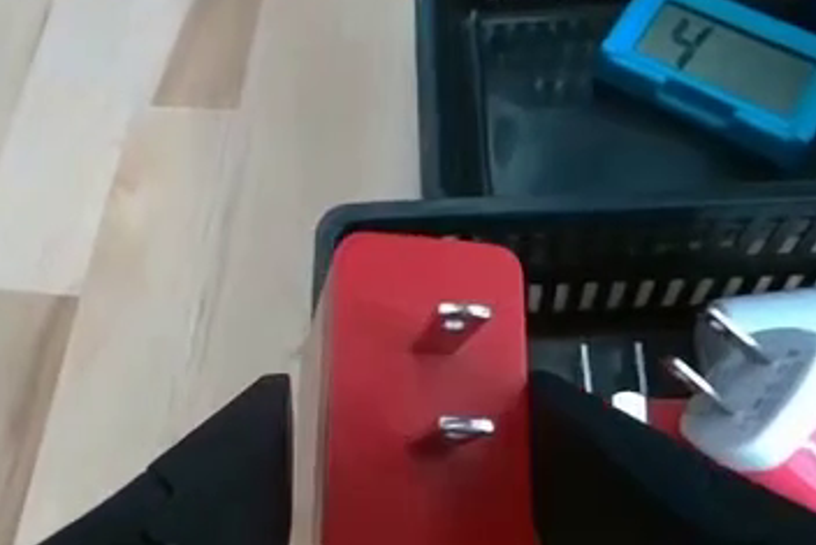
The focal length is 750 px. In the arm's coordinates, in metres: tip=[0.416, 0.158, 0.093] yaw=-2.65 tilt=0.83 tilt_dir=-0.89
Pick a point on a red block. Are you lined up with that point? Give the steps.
Red block: pixel (420, 411)
Going straight down, the gripper lands at: (421, 398)
Gap right in the picture ≈ 0.001 m
Gap up in the picture ≈ -0.005 m
Picture right, in the arm's axes = (cos(yaw), sin(yaw)) = (cos(-2.65), sin(-2.65)) = (-0.882, -0.472)
Picture up, in the arm's axes = (-sin(yaw), cos(yaw)) = (0.472, -0.882)
Move = gap right × picture right + gap up × picture up = 0.001 × (-0.882, -0.472) + (-0.005) × (0.472, -0.882) = (-0.003, 0.004) m
Goal = tip + move = (0.416, 0.158) + (-0.003, 0.004) = (0.413, 0.162) m
Length of the move = √((-0.003)² + 0.004²) = 0.005 m
Lined up (within 0.02 m)? 0.005 < 0.02, so yes
